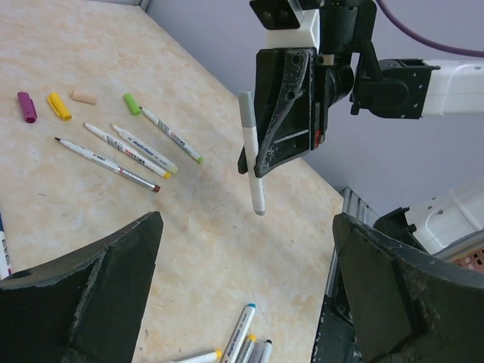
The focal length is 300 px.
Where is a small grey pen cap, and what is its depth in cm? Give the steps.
Location: (246, 102)
Edges: (244, 90), (249, 127)
Apparent span = sqrt((249 - 244)^2 + (127 - 90)^2) = 37 px
True span: about 3.0 cm
Depth = focal length * true span / apparent span = 300 * 3.0 / 37 = 24.3 cm
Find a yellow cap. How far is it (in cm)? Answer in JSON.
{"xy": [54, 100], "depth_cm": 37.6}
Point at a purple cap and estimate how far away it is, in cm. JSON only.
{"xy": [27, 106], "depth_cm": 34.5}
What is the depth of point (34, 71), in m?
0.399
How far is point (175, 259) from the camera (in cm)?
34.9
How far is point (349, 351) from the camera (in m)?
0.414
